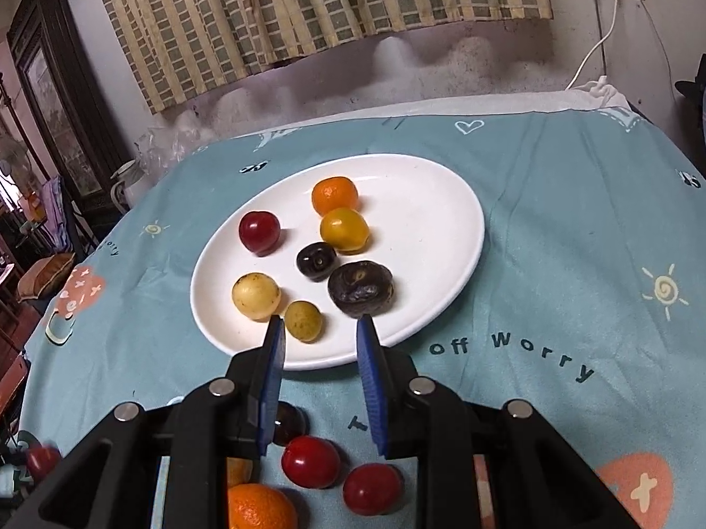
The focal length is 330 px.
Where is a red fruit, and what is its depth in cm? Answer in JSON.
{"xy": [260, 231], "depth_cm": 31.0}
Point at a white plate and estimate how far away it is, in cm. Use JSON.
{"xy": [434, 214], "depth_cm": 27.8}
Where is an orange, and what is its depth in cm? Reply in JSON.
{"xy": [261, 518], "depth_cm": 11.6}
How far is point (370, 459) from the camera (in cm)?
15.3
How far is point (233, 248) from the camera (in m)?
0.335
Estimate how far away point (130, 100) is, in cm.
125.6
